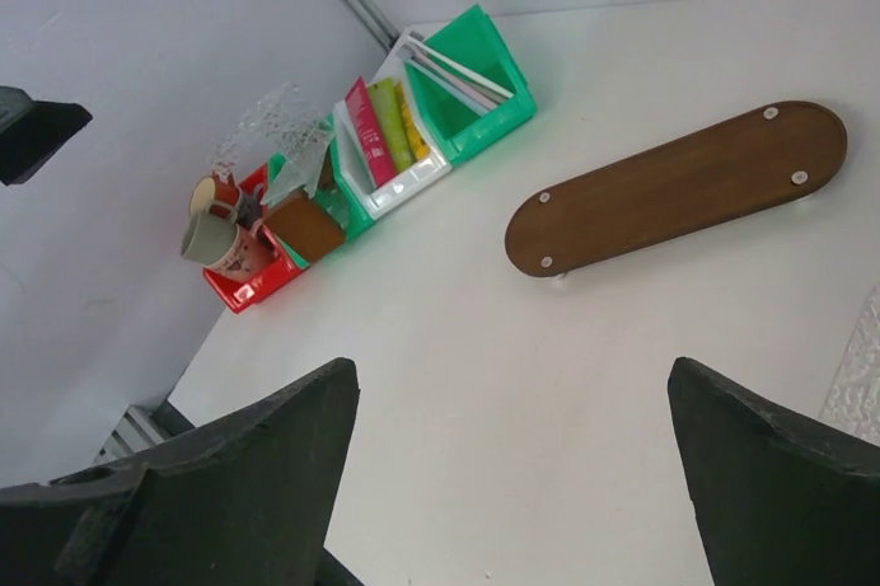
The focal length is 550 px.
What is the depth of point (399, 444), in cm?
54.1
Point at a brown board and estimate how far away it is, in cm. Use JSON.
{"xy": [759, 159], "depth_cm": 45.4}
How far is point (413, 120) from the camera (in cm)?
64.1
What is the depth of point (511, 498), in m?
0.459
